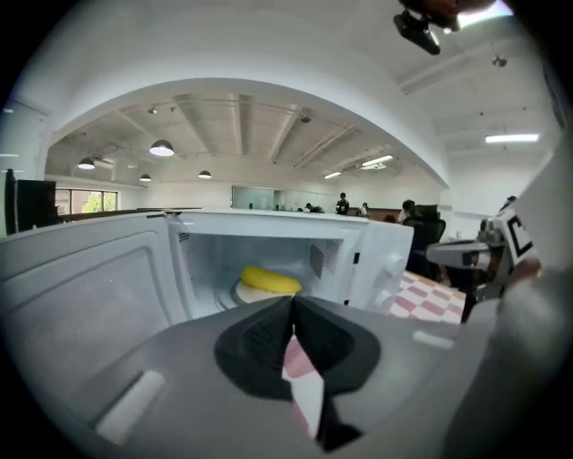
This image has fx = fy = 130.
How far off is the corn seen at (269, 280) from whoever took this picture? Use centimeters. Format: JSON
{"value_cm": 30.7}
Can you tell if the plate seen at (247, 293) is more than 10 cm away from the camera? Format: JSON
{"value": true}
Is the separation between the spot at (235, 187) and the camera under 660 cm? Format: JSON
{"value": true}
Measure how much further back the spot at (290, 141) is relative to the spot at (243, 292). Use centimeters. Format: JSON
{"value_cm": 344.7}
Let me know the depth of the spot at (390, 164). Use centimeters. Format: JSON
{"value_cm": 389.5}
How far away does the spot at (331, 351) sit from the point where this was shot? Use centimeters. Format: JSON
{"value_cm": 6.2}
